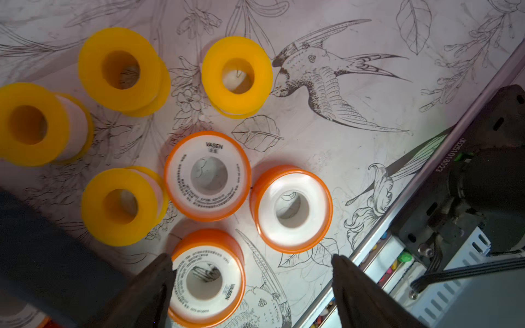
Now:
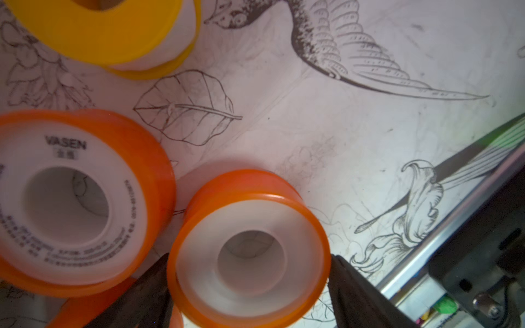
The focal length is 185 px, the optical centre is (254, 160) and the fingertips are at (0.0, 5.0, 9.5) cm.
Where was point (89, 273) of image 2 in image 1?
[213, 211]
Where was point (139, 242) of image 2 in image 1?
[239, 195]
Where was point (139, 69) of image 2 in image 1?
[238, 114]
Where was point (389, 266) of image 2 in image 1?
[367, 228]
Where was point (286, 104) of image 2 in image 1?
[306, 132]
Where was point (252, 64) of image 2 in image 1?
[289, 113]
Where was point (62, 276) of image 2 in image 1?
[199, 212]
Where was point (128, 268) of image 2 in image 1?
[232, 209]
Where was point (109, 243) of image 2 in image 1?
[225, 195]
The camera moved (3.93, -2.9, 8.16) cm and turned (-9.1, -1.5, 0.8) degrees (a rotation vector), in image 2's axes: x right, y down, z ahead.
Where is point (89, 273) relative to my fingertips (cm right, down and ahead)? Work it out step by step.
Same point in image 1: (213, 211)
Lens distortion: small
Corrected for the turn = (213, 211) rotated by (9.1, 1.5, -0.8) degrees = (220, 181)
Shift in x = 220 − 89 = 131 px
Pixels from centre = 220 − 254 = -34 px
Depth = (focal length × move right − pixels from centre × move ahead) ÷ shift = (185 × 3.93 − (-34) × 8.16) ÷ 131 = (727.05 − (-277.44)) ÷ 131 = 1004.49 ÷ 131 = 7.7 cm
Right of the camera ≈ -6.9 cm
Down from the camera ≈ 4.4 cm
From the fingertips = (right, down, depth) − fingertips = (-6.9, 4.4, 7.7) − (0.0, 5.0, 9.5) = (-6.9, -0.6, -1.8) cm
If I closed now, would that point be between the fingertips? no
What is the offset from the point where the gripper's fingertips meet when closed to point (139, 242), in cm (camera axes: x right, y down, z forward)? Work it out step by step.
Same point in image 1: (239, 195)
Lens distortion: small
Corrected for the turn = (239, 195) rotated by (9.1, 1.5, -0.8) degrees = (244, 165)
Shift in x = 244 − 139 = 105 px
Pixels from centre = 244 − 254 = -10 px
Depth = (focal length × move right − pixels from centre × move ahead) ÷ shift = (185 × 3.93 − (-10) × 8.16) ÷ 105 = (727.05 − (-81.6)) ÷ 105 = 808.65 ÷ 105 = 7.7 cm
Right of the camera ≈ -4.8 cm
Down from the camera ≈ 3.2 cm
From the fingertips = (right, down, depth) − fingertips = (-4.8, 3.2, 7.7) − (0.0, 5.0, 9.5) = (-4.8, -1.8, -1.8) cm
If I closed now, would that point be between the fingertips? no
